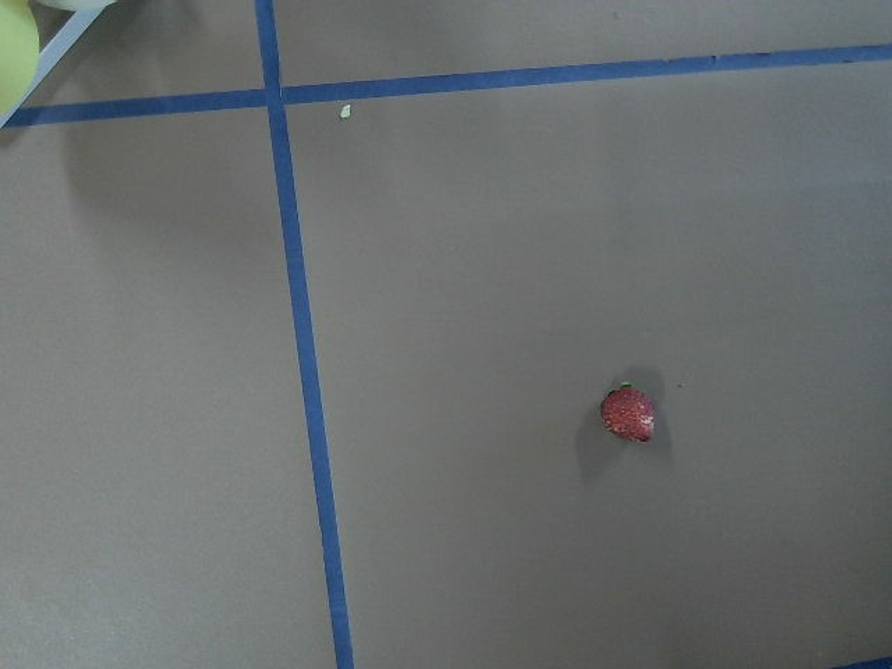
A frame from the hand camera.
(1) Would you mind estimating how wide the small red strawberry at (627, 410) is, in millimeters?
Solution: approximately 29mm
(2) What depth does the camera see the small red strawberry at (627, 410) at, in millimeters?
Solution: approximately 369mm
